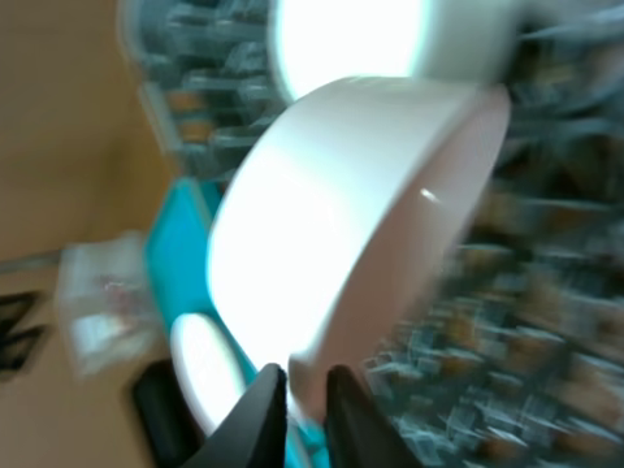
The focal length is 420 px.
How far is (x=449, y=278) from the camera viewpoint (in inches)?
10.85

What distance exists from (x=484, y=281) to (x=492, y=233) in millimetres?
31

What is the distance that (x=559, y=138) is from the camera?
210 millimetres

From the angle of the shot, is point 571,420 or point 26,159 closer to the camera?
point 571,420

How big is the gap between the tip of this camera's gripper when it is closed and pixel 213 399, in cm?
58.5

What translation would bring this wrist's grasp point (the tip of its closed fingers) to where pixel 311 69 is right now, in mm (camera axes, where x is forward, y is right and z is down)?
(116, 2, -117)

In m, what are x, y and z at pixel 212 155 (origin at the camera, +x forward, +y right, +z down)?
(0.343, -0.081, -0.064)

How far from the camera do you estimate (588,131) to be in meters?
0.20

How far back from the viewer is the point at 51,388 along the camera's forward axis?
978mm

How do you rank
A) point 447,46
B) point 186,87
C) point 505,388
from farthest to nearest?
point 186,87, point 505,388, point 447,46

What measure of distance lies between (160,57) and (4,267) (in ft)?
2.81

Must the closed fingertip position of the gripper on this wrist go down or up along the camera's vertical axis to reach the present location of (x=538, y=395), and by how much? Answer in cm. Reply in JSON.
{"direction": "down", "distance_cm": 5.9}

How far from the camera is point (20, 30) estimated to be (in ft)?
1.49

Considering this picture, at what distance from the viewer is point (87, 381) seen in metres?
1.02

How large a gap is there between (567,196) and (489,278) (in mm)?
65

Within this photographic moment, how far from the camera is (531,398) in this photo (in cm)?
24.7

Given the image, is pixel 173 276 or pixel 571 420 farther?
pixel 173 276

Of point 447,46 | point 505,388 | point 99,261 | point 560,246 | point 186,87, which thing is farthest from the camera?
point 99,261

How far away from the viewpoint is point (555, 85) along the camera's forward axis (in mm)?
197

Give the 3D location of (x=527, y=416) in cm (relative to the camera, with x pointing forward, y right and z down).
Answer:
(25.1, 12.8, 10.8)

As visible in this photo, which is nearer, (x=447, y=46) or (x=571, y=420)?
(x=447, y=46)

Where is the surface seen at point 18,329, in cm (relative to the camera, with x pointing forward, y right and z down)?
(58.5, -41.6, 13.6)

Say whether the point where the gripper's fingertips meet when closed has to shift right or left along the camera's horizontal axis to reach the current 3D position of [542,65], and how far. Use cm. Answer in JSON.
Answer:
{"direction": "right", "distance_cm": 10.7}

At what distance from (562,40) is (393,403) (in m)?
0.27

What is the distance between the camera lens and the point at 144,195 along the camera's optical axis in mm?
723

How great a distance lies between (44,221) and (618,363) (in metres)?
0.96

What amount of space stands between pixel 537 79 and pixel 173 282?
602mm
